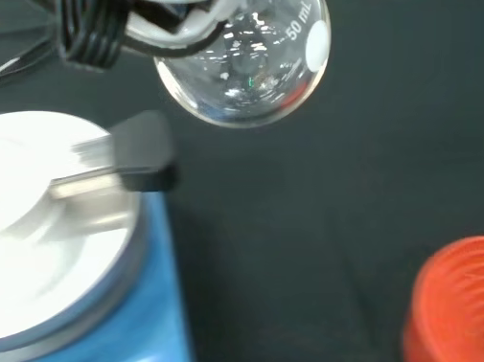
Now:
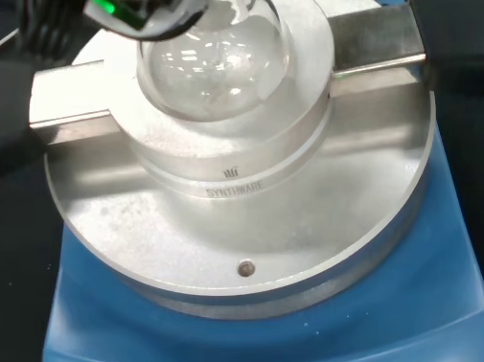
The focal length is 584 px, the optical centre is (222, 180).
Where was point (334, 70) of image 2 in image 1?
[60, 179]
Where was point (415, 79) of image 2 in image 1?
[117, 183]
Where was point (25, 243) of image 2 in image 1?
out of view
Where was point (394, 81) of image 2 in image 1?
[104, 185]
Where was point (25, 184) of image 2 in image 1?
out of view
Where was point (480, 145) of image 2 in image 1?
[220, 228]
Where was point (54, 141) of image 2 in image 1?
out of view
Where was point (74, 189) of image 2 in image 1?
out of view
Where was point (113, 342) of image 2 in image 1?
out of view
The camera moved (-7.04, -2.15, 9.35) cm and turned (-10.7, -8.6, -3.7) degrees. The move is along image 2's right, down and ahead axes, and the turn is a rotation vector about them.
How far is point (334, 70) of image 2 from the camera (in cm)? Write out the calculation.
Match in image 1: (60, 179)
Lens distortion: small
With the camera's turn undone = (60, 179) rotated by (10.7, 8.6, 3.7) degrees = (153, 63)
Shift in x = 153 - 334 = -181 px
Pixels from centre = 153 - 222 = -69 px
Depth = (focal length * move right - pixels from centre * move ahead) / shift = (584 * (-7.04) - (-69) * 9.35) / (-181) = (-4111.36 - (-645.15)) / (-181) = -3466.21 / (-181) = 19.2 cm
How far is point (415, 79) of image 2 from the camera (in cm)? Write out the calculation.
Match in image 1: (117, 183)
Lens distortion: small
With the camera's turn undone = (117, 183) rotated by (10.7, 8.6, 3.7) degrees = (208, 69)
Shift in x = 208 - 415 = -207 px
Pixels from centre = 208 - 222 = -14 px
Depth = (focal length * move right - pixels from centre * move ahead) / shift = (584 * (-7.04) - (-14) * 9.35) / (-207) = (-4111.36 - (-130.9)) / (-207) = -3980.46 / (-207) = 19.2 cm
